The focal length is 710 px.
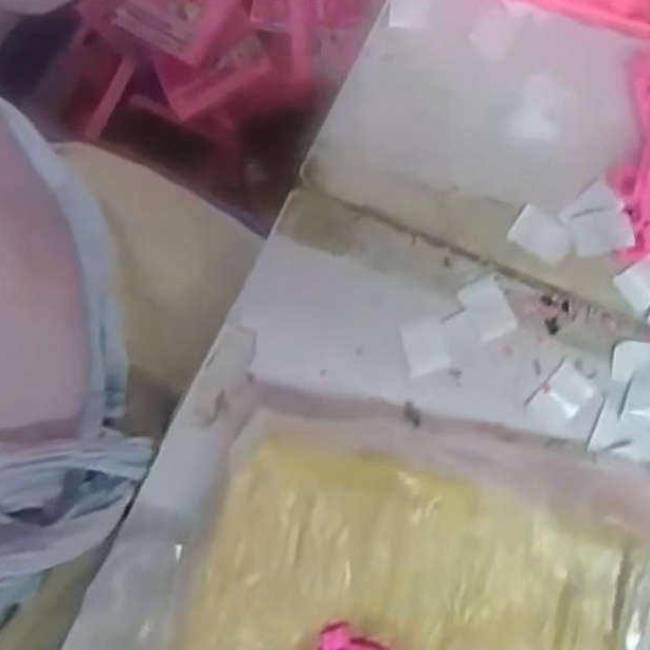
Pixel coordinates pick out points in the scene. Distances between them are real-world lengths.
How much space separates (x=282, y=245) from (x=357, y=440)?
109 millimetres

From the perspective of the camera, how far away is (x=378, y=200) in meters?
0.360

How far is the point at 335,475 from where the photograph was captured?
329 mm

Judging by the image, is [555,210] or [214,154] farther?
[214,154]

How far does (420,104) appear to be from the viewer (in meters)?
0.365

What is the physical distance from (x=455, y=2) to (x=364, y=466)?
24.1cm

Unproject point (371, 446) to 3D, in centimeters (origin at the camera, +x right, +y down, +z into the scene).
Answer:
(2.3, 4.9, 32.6)

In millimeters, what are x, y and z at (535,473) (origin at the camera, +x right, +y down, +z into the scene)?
(92, 62, 314)

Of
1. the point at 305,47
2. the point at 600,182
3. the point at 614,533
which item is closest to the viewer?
the point at 614,533

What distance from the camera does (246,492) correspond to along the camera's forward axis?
13.21 inches

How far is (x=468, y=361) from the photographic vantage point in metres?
0.354

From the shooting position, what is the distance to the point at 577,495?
1.009ft

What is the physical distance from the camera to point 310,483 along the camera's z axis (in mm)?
331

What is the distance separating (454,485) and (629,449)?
8.9cm

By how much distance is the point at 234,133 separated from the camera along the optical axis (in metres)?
0.897

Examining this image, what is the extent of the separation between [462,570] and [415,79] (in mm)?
237

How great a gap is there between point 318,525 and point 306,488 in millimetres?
16

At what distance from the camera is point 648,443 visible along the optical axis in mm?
331

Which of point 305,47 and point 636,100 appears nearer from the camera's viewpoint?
point 636,100

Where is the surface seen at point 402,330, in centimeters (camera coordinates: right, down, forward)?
(4.0, 0.1, 35.8)

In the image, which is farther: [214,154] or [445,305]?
[214,154]

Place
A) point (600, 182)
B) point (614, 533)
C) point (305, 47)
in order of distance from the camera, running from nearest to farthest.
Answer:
point (614, 533) → point (600, 182) → point (305, 47)

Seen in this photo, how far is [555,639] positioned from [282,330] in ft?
0.600
